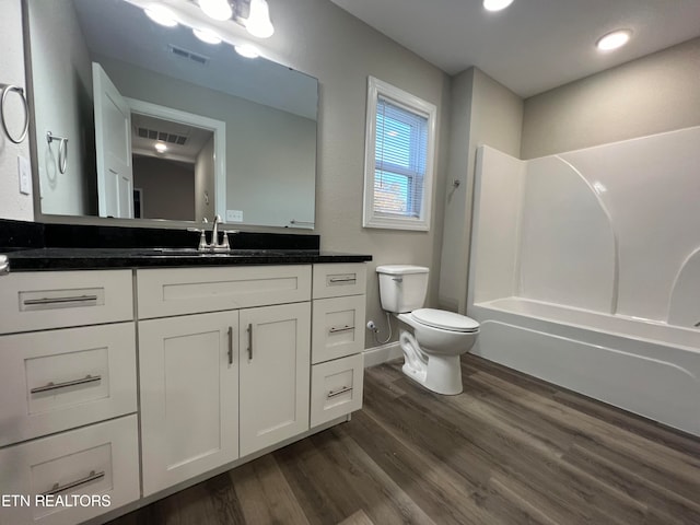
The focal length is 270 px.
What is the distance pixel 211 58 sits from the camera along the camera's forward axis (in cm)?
138

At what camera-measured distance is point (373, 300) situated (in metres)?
2.08

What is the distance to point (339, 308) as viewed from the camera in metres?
1.28

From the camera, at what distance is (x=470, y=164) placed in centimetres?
230

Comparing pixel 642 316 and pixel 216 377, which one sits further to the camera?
pixel 642 316

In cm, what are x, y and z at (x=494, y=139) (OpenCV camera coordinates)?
(133, -113, 250)

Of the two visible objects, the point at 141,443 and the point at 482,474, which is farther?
the point at 482,474

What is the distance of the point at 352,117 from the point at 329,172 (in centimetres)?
43

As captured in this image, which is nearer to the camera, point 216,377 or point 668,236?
point 216,377

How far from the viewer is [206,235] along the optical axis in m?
1.43

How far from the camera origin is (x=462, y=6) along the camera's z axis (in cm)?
166

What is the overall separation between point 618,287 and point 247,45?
312 cm

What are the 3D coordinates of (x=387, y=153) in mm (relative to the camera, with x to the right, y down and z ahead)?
(290, -835, 2086)

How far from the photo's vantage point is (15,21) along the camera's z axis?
37.5 inches

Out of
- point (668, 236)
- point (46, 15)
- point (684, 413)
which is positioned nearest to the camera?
point (46, 15)

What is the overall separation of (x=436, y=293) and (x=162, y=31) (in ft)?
8.18

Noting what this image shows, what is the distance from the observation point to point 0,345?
661mm

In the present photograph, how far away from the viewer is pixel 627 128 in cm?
218

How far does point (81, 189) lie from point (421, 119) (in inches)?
87.6

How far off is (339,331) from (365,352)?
34.3 inches

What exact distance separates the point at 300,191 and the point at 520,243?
2.30 metres

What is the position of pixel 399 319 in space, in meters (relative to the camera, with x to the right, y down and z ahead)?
(0.39, 0.45, 2.12)

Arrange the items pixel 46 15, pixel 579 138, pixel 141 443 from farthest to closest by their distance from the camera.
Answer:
1. pixel 579 138
2. pixel 46 15
3. pixel 141 443
